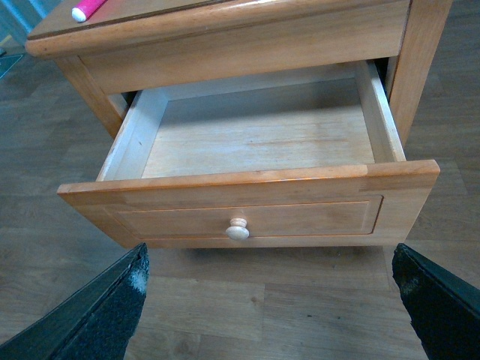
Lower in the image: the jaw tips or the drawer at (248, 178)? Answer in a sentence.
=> The jaw tips are lower in the image.
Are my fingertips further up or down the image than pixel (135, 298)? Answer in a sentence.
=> In the image, the fingertips appear further up.
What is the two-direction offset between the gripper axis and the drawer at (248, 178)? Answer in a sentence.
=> To center the drawer at (248, 178) on the tool axis, the gripper moves 0.1 centimeters left and 6.3 centimeters down.
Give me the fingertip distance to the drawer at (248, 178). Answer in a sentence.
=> From the fingertips, the distance to the drawer at (248, 178) comes to 17.6 centimeters.
